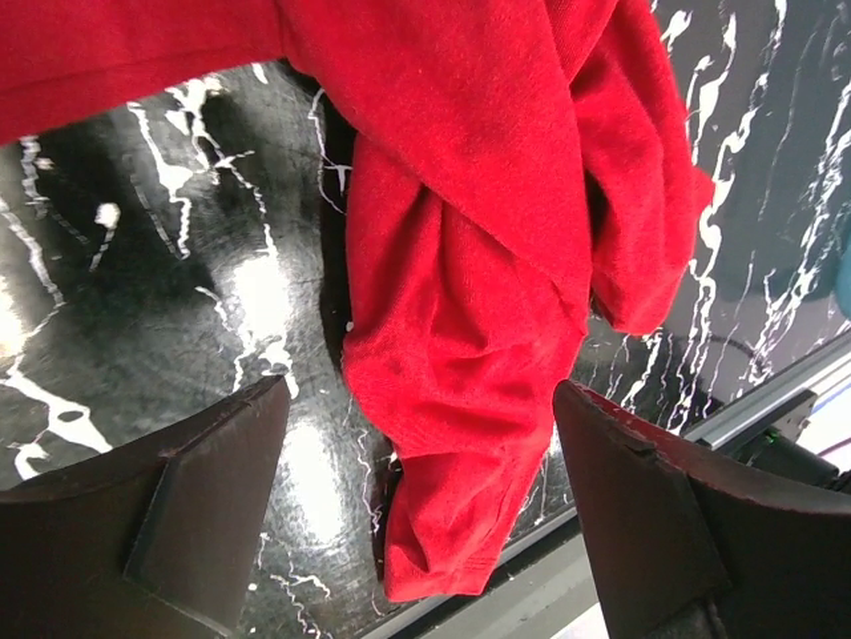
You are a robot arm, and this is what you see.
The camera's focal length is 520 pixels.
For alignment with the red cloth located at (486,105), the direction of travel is right.
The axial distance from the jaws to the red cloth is 5.5 cm.
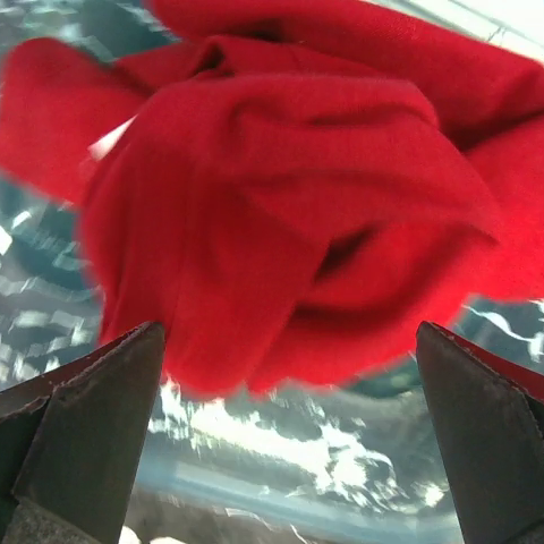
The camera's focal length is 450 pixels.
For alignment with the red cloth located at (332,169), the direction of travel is right.
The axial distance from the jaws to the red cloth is 2.7 cm.
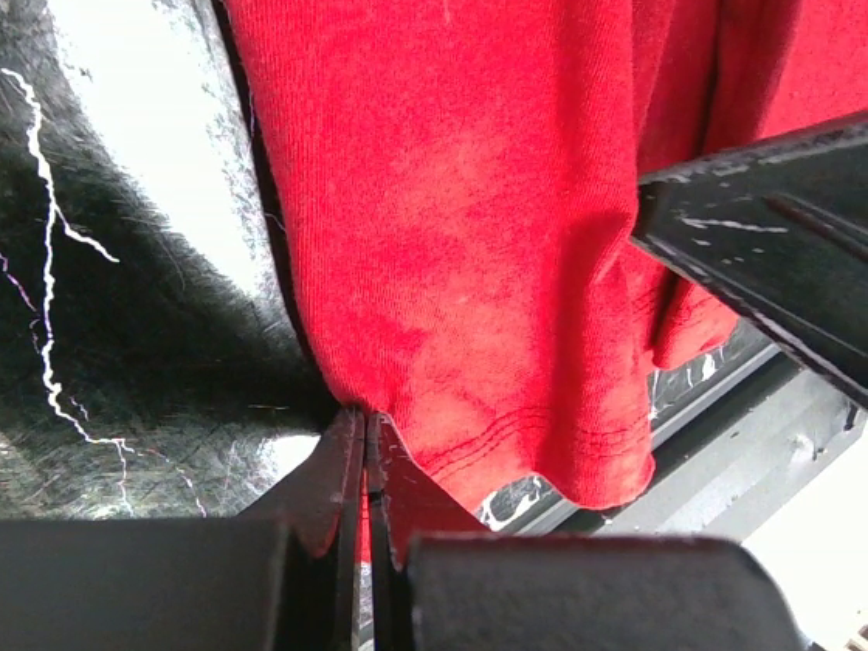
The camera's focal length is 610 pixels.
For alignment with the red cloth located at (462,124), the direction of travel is right.
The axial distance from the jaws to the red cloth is 3.6 cm.
